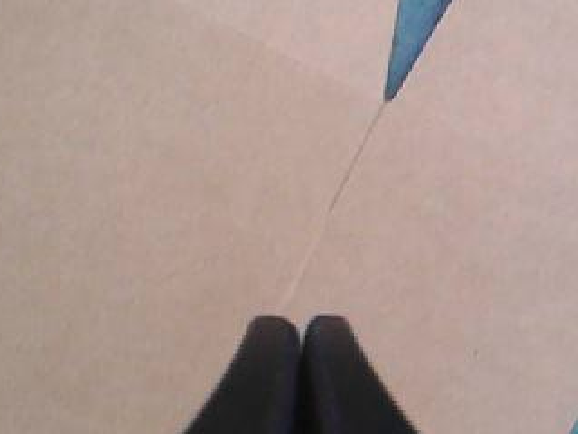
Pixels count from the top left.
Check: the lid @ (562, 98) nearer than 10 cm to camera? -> no
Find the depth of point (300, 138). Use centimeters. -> 29.0 cm
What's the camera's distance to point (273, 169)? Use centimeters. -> 29.1 cm
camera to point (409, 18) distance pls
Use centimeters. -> 28.8 cm
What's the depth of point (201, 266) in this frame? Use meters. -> 0.293 m
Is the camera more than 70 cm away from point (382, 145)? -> no
